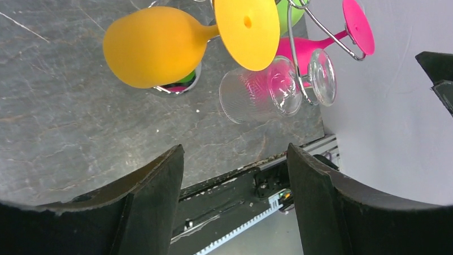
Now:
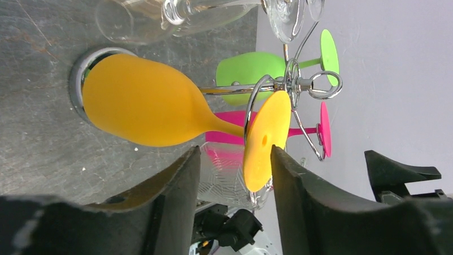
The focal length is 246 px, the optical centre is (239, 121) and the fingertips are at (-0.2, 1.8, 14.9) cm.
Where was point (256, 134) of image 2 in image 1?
[227, 12]
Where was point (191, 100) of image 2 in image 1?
[188, 23]
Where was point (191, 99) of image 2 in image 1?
[188, 22]
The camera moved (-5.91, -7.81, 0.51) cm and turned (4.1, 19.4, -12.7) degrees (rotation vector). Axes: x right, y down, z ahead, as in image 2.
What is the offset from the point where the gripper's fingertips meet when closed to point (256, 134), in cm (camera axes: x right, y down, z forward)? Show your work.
Match in image 1: (227, 12)
Lens distortion: small
Without the rotation = (227, 12) rotated by (-4.1, -19.4, 12.7) degrees = (165, 17)
Disparity in y = 17 - 134 = -117 px
Pixels from centre = 17 - 121 = -104 px
Depth = (focal length × move down - pixels from centre × move ahead) / disparity = (246 × (-7.81) - (-104) × 0.51) / (-117) = (-1921.26 - (-53.04)) / (-117) = -1868.22 / (-117) = 16.0 cm
Right of the camera = (x - centre x) × depth / focal length = (256 - 239) × 16.0 / 246 = 1.1 cm
Down from the camera = (y - centre y) × depth / focal length = (134 - 121) × 16.0 / 246 = 0.8 cm
Offset = (right, down, depth) - fingertips = (1.1, 0.8, 16.0) - (-0.2, 1.8, 14.9) = (1.3, -1.0, 1.1) cm
Is that point where the fingertips would close? maybe
